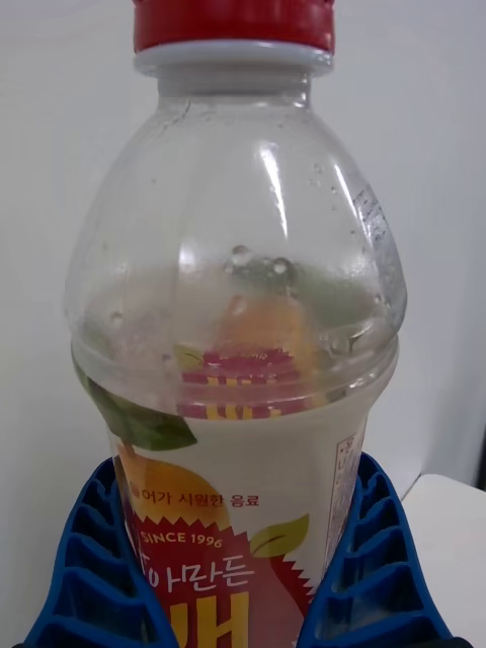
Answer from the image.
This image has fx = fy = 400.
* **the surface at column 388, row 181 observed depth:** 37.0 centimetres.
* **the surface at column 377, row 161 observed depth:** 34.7 centimetres.
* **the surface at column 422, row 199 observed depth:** 44.3 centimetres.
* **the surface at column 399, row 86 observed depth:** 34.7 centimetres.
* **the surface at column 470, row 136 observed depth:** 51.0 centimetres.
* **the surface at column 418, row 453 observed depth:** 67.4 centimetres.
